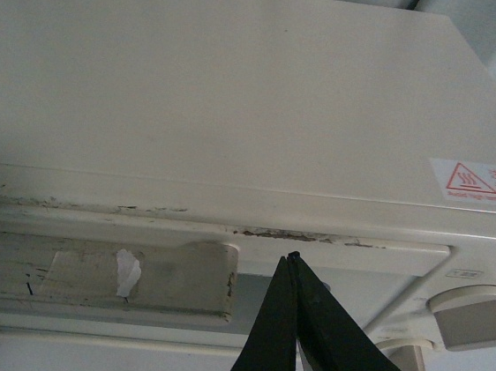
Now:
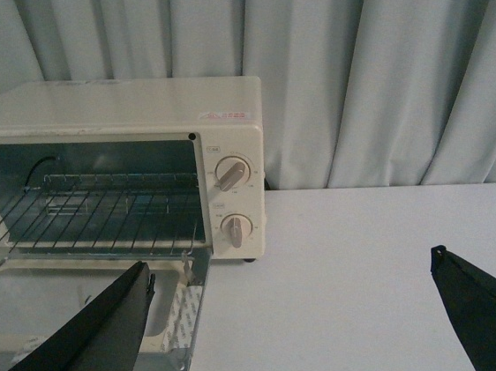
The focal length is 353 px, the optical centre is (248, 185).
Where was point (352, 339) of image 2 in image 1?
out of view
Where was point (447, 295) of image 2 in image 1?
on the gripper
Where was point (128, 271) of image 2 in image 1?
on the gripper
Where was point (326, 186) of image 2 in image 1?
hidden
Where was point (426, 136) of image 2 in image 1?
out of view
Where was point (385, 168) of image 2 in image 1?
out of view
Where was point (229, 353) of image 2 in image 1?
out of view
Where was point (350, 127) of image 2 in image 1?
out of view
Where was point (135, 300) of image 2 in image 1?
on the gripper
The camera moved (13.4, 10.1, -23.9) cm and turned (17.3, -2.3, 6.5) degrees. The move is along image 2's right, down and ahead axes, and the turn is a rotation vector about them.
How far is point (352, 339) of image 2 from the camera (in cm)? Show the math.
Match in image 1: out of view, so can't triangulate
Estimated depth ≈ 37.4 cm
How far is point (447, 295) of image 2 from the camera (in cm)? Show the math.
Match in image 1: it moves with the camera, so can't triangulate
Estimated depth ≈ 9.4 cm
